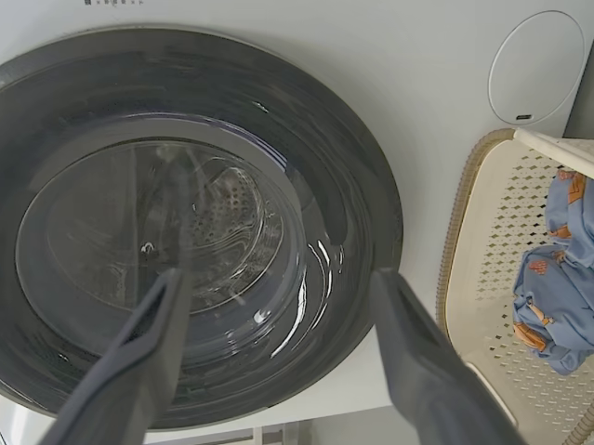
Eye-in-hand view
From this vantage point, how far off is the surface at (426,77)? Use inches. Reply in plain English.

The surface at (426,77) has a depth from the camera of 16 inches.

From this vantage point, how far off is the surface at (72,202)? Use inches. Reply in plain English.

The surface at (72,202) has a depth from the camera of 17 inches.

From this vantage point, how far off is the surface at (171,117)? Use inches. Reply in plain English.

The surface at (171,117) has a depth from the camera of 14 inches.

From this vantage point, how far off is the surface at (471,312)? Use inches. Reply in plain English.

The surface at (471,312) has a depth from the camera of 22 inches.

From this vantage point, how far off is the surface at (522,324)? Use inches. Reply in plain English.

The surface at (522,324) has a depth from the camera of 18 inches.

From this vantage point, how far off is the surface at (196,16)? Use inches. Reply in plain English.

The surface at (196,16) has a depth from the camera of 14 inches.

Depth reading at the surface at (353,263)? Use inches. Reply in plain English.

Along the camera's viewing axis, the surface at (353,263) is 18 inches out.

